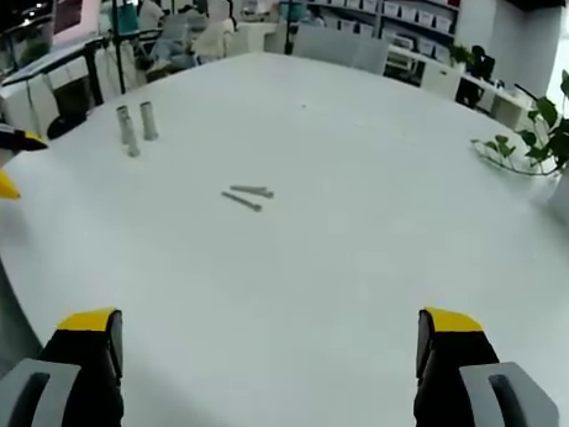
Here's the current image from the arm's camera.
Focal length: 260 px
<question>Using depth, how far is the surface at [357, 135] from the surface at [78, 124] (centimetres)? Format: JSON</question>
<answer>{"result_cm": 59.9}</answer>
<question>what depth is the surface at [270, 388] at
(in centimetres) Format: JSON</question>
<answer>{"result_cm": 15.8}</answer>
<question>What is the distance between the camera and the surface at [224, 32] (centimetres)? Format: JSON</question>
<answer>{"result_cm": 179.9}</answer>
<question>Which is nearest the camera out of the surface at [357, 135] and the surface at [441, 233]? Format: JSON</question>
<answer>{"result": "surface at [441, 233]"}</answer>
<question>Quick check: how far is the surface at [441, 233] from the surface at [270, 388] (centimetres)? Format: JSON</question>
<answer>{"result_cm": 25.9}</answer>
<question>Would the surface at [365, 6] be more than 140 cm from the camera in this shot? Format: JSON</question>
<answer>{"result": true}</answer>
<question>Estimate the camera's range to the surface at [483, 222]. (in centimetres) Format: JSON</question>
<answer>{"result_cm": 30.7}</answer>
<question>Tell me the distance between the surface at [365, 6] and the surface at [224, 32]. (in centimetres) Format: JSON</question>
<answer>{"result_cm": 338.4}</answer>
